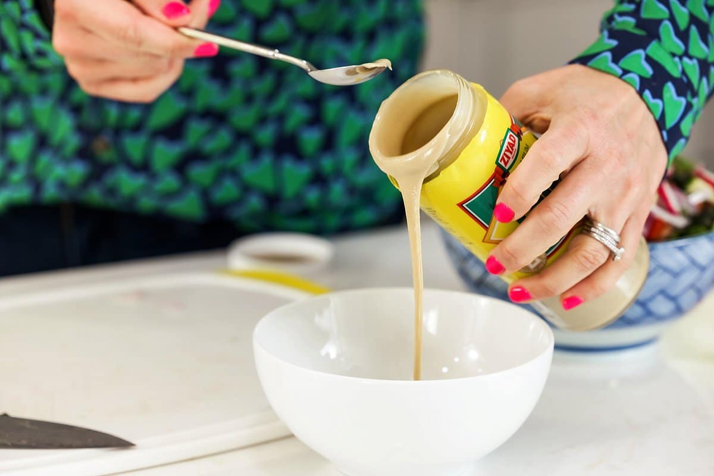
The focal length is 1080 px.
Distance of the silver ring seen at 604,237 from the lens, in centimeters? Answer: ~53.7 cm
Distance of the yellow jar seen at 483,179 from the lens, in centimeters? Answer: ~50.6 cm
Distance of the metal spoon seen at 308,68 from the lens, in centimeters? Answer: ~57.2 cm
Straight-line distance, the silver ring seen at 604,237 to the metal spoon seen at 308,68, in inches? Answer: ~6.9 in
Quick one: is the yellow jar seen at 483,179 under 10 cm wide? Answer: yep
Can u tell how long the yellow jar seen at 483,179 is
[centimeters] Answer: ~15.1 cm
